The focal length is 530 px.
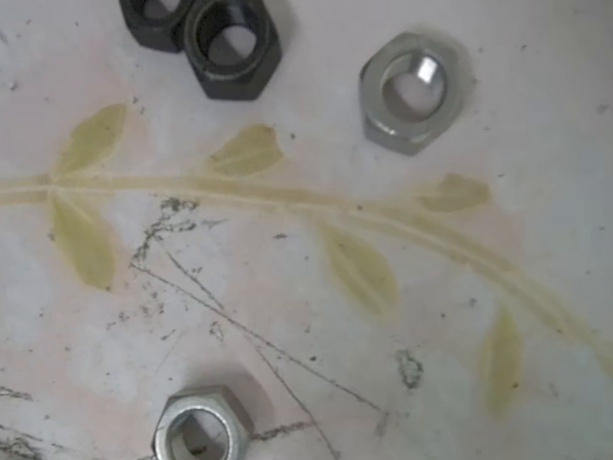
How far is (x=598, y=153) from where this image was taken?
150 mm

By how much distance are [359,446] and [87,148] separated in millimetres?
111

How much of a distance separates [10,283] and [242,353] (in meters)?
0.07

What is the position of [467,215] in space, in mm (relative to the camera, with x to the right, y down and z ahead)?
(42, -3, 149)

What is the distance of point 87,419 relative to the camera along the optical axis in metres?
0.14

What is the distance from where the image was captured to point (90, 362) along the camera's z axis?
0.15m

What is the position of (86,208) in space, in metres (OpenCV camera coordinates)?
(-0.064, -0.005, 0.153)

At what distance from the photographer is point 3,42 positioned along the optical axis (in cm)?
16.2

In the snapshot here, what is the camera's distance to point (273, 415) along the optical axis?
142mm

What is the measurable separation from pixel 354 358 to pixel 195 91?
0.274 ft

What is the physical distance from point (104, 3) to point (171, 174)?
0.05 m

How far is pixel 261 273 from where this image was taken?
0.15m

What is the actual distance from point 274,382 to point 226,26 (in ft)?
0.30

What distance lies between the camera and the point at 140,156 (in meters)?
0.15

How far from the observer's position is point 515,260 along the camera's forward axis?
0.15 metres

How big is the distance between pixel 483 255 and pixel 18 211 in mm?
133

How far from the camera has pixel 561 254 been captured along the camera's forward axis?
147 millimetres

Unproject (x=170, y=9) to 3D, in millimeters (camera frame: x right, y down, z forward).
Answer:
(-40, -57, 160)
